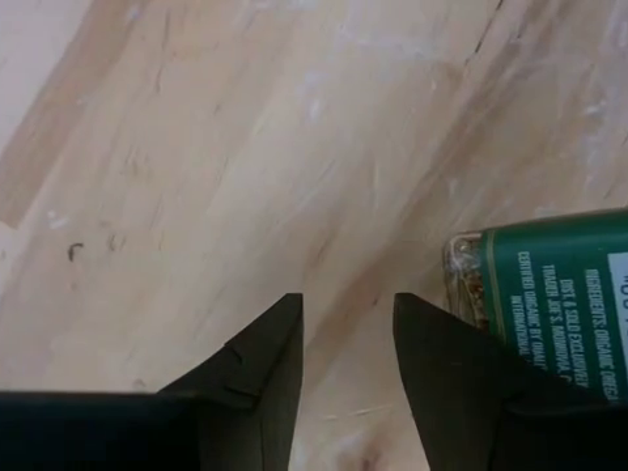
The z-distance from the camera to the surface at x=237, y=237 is 118 mm.
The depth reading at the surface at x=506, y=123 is 123 mm.
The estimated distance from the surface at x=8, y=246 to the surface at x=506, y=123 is 146 mm.
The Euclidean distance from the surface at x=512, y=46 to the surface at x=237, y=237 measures 96 mm.
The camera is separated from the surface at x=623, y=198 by 124 mm.
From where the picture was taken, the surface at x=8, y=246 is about 115 mm away.
